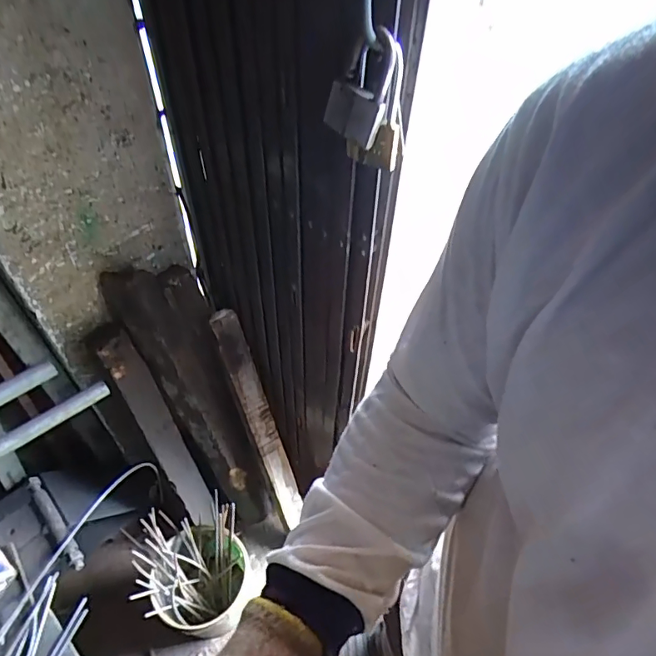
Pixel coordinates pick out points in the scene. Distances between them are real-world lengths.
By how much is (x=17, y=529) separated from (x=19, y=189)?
557 mm

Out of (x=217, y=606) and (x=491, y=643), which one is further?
(x=217, y=606)

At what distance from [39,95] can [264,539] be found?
1015 mm

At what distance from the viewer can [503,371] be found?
0.816 ft

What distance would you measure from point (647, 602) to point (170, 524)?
100.0 cm

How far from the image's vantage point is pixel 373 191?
1.767 feet

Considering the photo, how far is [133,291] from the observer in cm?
86.0

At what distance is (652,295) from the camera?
6.98 inches

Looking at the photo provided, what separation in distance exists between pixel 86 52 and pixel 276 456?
808mm

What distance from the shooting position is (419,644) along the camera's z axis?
0.43m

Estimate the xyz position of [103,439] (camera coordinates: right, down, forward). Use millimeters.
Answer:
(-499, 249, 1092)

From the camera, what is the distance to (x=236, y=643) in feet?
0.97

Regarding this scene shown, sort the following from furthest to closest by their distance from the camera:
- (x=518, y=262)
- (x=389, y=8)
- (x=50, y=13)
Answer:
(x=50, y=13) → (x=389, y=8) → (x=518, y=262)

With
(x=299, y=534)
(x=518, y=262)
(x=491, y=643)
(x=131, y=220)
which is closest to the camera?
(x=518, y=262)

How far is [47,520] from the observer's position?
2.712ft

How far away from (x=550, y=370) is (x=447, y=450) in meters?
0.16

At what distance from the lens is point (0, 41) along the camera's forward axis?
541mm

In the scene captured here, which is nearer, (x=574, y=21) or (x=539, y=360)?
(x=539, y=360)

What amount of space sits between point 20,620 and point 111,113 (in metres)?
0.78

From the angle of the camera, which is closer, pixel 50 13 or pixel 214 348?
pixel 50 13

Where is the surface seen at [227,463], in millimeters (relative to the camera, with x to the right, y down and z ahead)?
(-220, 296, 1075)

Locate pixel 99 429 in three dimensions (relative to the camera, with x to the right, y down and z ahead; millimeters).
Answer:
(-500, 221, 1075)

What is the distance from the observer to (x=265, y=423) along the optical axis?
3.427 ft
